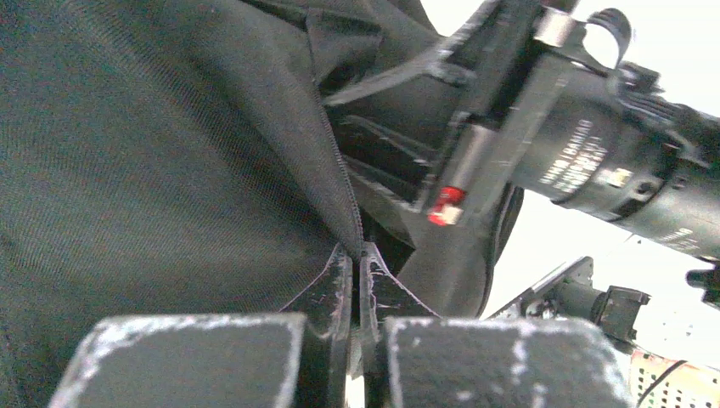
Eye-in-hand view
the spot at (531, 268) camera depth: 22.0 inches
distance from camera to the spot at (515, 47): 5.1 inches
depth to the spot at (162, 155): 5.4 inches
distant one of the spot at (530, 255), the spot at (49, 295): the spot at (530, 255)
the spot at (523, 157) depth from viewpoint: 5.9 inches
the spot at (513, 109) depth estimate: 5.3 inches
